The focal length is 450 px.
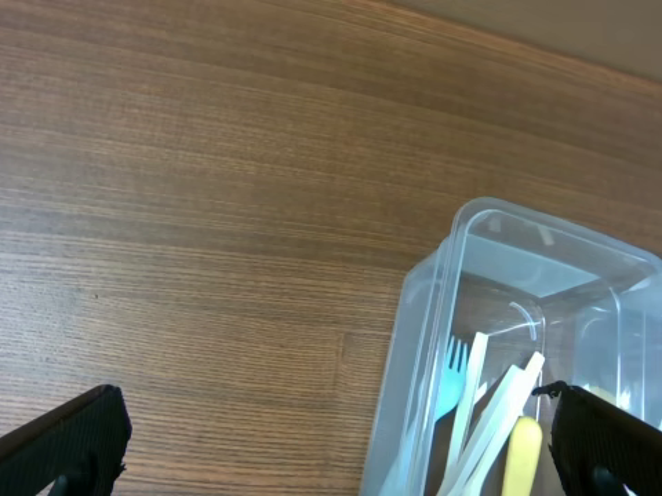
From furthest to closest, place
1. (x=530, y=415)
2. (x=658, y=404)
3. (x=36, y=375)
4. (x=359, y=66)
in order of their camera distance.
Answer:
(x=359, y=66), (x=530, y=415), (x=36, y=375), (x=658, y=404)

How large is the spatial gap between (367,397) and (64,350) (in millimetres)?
183

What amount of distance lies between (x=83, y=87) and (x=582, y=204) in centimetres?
38.9

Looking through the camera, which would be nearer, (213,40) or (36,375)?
(36,375)

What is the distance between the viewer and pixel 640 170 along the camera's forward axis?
1.271 ft

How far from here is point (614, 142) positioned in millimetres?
391

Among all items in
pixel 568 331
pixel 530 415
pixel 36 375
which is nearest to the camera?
pixel 36 375

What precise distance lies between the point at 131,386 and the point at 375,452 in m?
0.15

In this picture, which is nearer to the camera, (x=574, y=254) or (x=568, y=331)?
(x=574, y=254)

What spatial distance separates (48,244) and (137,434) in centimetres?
12.6

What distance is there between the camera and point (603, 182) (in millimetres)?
375

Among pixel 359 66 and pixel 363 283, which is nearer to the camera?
pixel 363 283

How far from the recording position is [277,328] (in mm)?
287

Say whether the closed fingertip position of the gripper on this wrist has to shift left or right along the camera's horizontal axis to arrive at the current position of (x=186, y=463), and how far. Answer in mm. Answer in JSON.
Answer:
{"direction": "left", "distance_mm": 84}

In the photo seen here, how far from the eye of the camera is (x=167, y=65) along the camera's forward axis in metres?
0.32

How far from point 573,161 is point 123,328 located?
36.8cm

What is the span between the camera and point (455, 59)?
38.0cm

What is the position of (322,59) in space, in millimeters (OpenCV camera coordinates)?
(-7, -148, 352)

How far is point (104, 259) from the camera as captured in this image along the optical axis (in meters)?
0.28

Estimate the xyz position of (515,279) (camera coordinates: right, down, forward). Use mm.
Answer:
(126, 21, 302)

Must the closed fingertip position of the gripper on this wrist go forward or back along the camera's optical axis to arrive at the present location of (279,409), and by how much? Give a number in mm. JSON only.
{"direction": "forward", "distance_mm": 179}

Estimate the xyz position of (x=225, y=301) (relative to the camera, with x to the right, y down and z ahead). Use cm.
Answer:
(-6.7, 3.4, 28.6)

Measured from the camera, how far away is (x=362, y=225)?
319 millimetres

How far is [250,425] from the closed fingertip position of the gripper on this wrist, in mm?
194

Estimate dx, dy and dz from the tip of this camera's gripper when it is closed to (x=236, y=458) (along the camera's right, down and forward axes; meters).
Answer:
(-0.057, 0.089, 0.166)

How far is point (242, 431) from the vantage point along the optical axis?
0.27 m

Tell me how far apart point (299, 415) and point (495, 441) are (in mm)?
128
